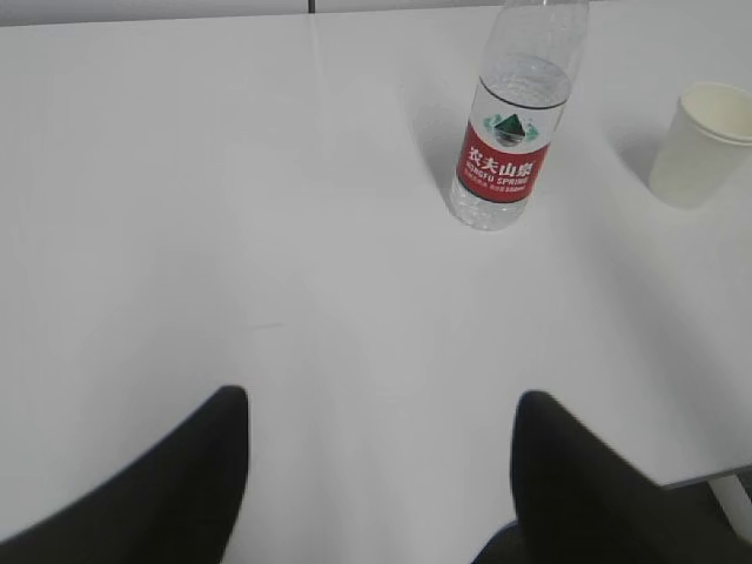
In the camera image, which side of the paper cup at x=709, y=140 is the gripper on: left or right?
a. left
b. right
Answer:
a. left
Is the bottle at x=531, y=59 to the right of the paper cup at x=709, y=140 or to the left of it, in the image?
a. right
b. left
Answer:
b. left
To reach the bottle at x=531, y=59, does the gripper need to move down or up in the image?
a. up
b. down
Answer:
a. up
